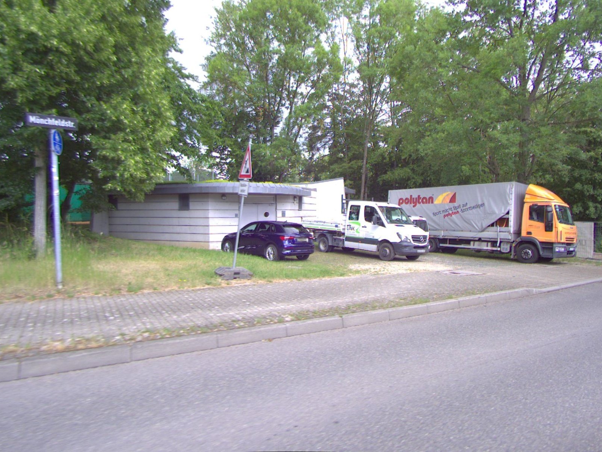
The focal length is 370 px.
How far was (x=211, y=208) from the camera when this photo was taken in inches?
692

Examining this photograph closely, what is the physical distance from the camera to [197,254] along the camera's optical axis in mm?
10540

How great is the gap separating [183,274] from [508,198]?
1537 cm

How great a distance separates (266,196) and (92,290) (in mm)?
12913

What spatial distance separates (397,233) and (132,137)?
9.88 m

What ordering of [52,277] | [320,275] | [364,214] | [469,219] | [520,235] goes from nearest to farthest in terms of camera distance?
[52,277], [320,275], [364,214], [520,235], [469,219]

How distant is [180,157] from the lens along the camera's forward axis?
52.7 ft

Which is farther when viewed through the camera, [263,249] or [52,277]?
[263,249]

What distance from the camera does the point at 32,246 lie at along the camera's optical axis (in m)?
8.54

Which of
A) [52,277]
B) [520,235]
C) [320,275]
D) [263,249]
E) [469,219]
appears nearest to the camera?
[52,277]

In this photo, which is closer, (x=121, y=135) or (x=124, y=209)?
(x=121, y=135)

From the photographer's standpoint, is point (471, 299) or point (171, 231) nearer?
point (471, 299)

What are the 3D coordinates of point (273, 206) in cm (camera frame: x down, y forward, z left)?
(-96, 1903, 143)

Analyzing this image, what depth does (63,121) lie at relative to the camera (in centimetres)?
644

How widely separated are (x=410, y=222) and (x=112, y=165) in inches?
451

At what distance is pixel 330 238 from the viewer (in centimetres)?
1714

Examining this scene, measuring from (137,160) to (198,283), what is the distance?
3038mm

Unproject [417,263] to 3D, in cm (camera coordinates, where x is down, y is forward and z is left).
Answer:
(127, 1336, -416)

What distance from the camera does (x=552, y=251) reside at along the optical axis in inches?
627

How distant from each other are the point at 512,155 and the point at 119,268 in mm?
20254

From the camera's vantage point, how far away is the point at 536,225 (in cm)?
1643

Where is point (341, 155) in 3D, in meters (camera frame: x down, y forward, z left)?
(-7.17, 39.55, -4.22)

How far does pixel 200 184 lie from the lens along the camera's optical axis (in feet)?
55.6
